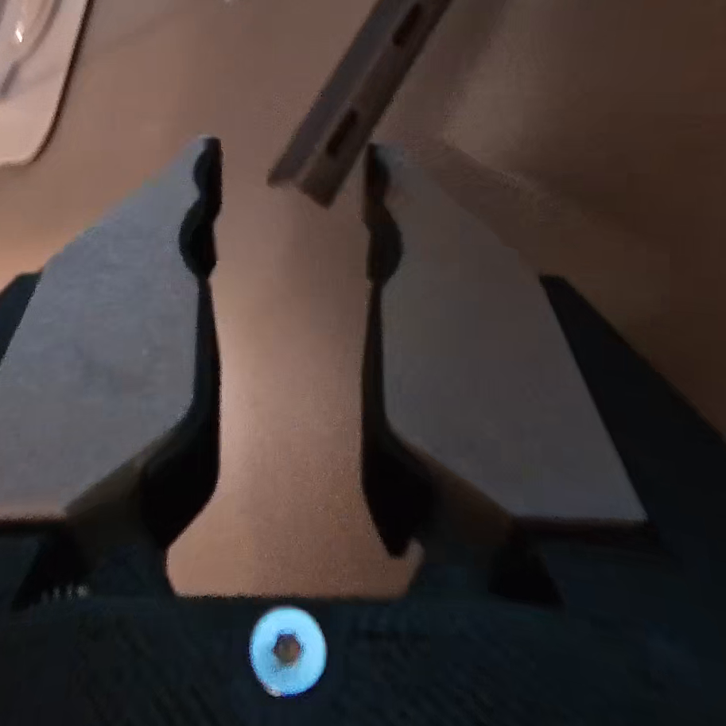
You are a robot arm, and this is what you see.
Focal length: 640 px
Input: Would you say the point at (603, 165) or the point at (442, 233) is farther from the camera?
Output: The point at (603, 165), it's more distant.
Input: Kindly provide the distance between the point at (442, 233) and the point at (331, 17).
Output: Approximately 12.5 cm.
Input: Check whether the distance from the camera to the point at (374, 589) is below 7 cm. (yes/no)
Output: No.
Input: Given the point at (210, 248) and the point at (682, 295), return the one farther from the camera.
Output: Looks like the point at (682, 295).
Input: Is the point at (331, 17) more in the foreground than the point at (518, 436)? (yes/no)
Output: No.
